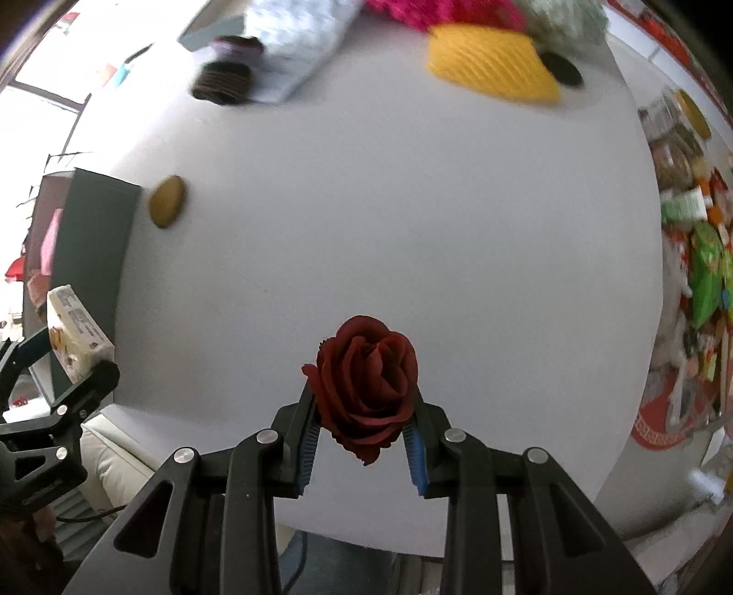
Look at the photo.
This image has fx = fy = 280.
what depth is pixel (x=563, y=320) at
In mm, please. Return JSON.
=> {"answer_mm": 164}
is pixel (x=441, y=249) behind pixel (x=147, y=299) depth-wise
Return JSON.
=> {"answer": false}
Along the viewing direction, how far away is pixel (x=486, y=436) in mm? Return JSON.
=> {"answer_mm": 178}
Please tell me the depth of the white table located at (x=367, y=192) as seen from the camera. In mm, please. Return JSON.
=> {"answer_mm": 181}
What distance separates pixel (x=141, y=447) from the camera in mm? Return JSON.
=> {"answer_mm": 249}
What distance separates pixel (x=412, y=546) from the camera in mm? Return JSON.
=> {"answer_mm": 194}
